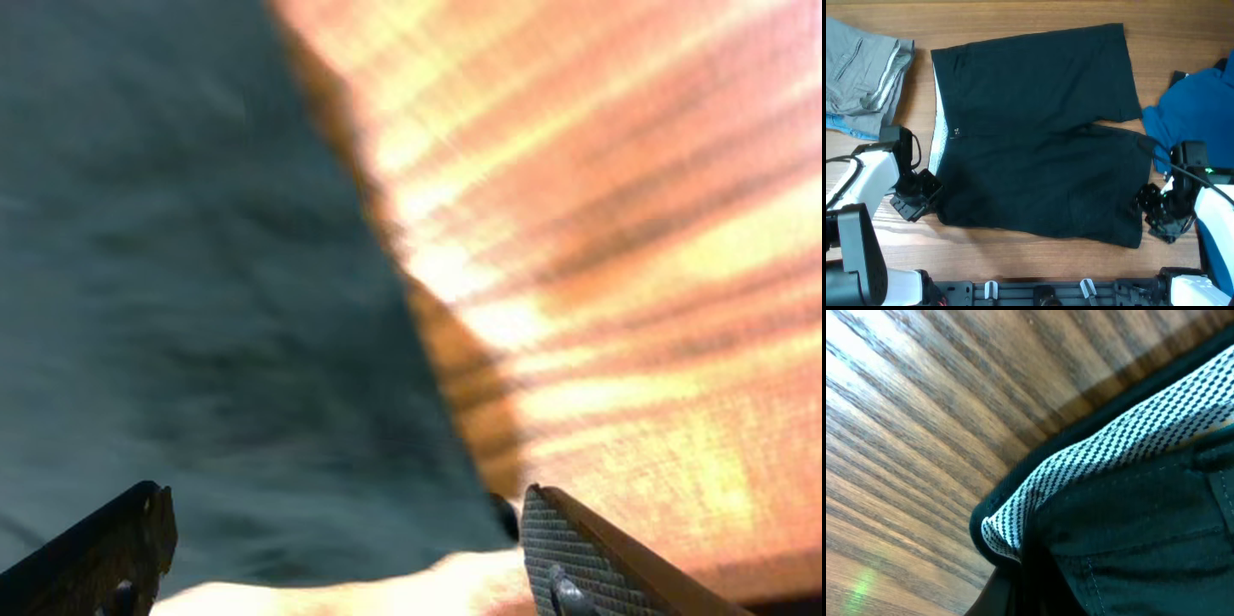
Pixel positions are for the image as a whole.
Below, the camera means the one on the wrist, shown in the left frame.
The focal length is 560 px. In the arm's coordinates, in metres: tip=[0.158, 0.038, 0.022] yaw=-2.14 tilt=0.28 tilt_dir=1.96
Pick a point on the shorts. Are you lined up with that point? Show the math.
Shorts: at (63, 257)
Going straight down, the gripper lands at: (373, 366)
Error right in the image ≈ -0.069 m
Error up in the image ≈ 0.020 m
Image right, in the arm's axes = (cos(yaw), sin(yaw)) = (cos(-2.14), sin(-2.14)) = (-0.539, -0.842)
Image up, in the arm's axes = (-sin(yaw), cos(yaw)) = (0.842, -0.539)
Move = error right × image right + error up × image up = -0.069 × (-0.539, -0.842) + 0.020 × (0.842, -0.539) = (0.054, 0.047) m
New position = tip + move = (0.158, 0.038) + (0.054, 0.047) = (0.212, 0.085) m
Length of the move = √(0.054² + 0.047²) = 0.072 m
Lined up (within 0.02 m)? 0.072 ≥ 0.02, so no
